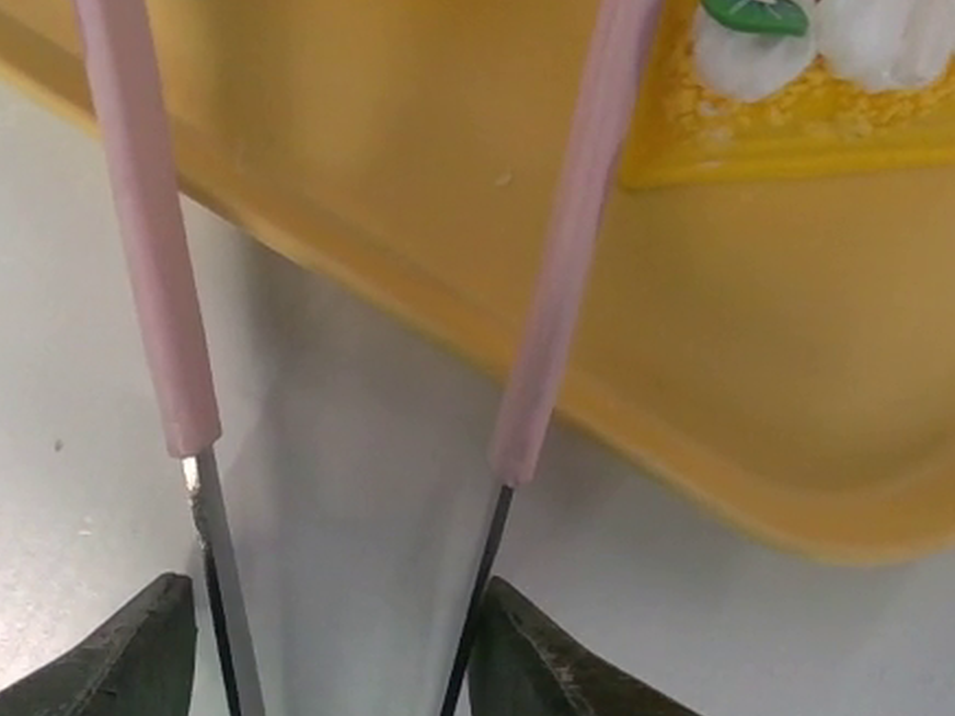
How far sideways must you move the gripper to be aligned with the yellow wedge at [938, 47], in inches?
Approximately 2.8 inches to the right.
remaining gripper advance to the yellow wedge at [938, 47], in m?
Close to 0.025 meters.
